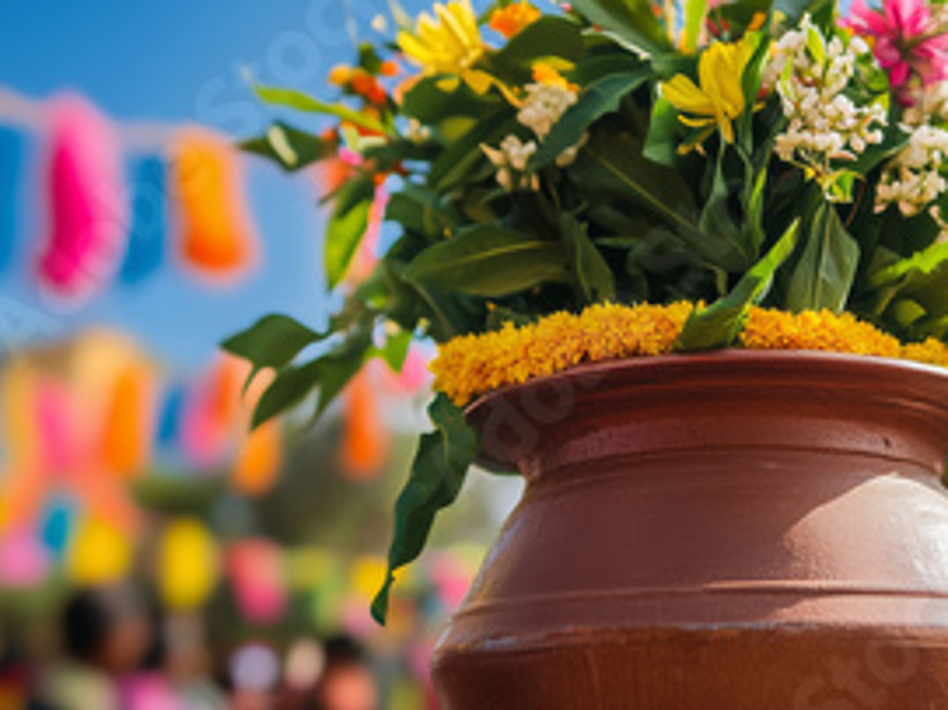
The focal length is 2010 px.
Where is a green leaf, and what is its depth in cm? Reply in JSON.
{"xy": [428, 491], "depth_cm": 94.1}
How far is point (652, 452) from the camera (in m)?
0.89
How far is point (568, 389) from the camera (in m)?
0.89
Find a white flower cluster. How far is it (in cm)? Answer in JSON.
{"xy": [820, 99], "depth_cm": 91.3}
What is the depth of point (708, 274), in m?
0.95
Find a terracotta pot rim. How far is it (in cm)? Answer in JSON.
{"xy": [774, 379], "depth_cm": 87.3}
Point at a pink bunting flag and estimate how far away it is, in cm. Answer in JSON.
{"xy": [82, 201], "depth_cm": 215.1}
